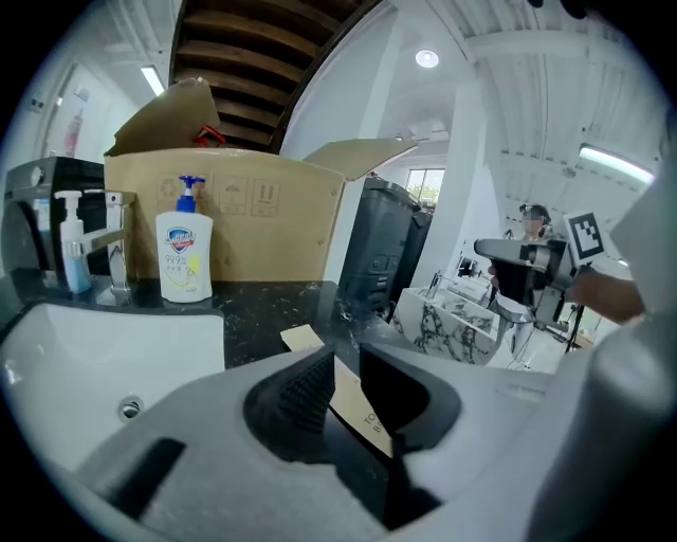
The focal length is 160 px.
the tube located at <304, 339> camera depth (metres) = 0.22
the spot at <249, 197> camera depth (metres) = 0.25
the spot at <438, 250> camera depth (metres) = 1.09
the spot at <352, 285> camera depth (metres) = 0.98
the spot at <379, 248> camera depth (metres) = 0.98
